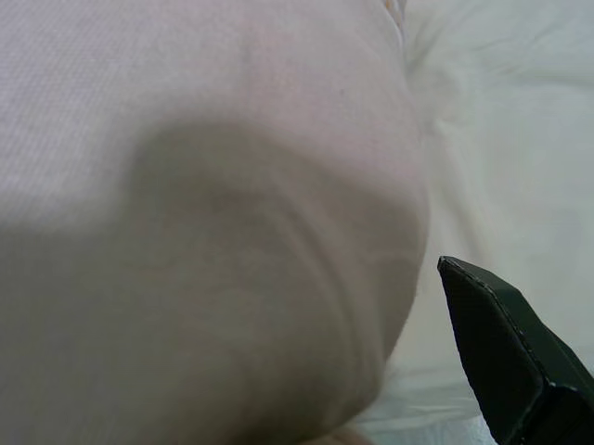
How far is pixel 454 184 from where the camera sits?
312 millimetres

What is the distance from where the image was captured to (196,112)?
75 mm

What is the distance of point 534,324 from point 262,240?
59 mm

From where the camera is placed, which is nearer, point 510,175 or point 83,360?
point 83,360

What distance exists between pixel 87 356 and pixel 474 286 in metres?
0.085

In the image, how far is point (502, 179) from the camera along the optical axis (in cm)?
30.0

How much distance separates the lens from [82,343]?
6.6 cm

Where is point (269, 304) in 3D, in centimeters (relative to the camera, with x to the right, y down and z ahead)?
(-0.5, 1.6, 7.1)

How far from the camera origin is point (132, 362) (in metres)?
0.069

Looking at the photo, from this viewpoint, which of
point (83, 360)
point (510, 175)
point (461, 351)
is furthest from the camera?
point (510, 175)

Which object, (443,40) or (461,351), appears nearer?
(461,351)

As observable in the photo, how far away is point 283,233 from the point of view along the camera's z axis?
0.245ft

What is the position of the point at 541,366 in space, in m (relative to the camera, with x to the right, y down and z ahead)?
(0.045, 0.027, 0.069)

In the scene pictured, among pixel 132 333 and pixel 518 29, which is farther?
pixel 518 29

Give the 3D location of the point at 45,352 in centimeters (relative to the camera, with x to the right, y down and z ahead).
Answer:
(-4.3, 2.3, 6.4)

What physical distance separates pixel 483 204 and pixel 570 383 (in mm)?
256

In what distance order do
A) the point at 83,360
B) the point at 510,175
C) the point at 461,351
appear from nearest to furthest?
1. the point at 83,360
2. the point at 461,351
3. the point at 510,175

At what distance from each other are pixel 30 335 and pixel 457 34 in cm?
41.5

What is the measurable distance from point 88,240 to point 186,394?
0.036 metres

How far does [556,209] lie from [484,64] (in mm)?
152

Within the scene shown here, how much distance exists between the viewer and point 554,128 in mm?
301

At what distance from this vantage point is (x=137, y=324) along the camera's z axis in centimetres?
7.1

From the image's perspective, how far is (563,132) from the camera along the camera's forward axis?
297mm
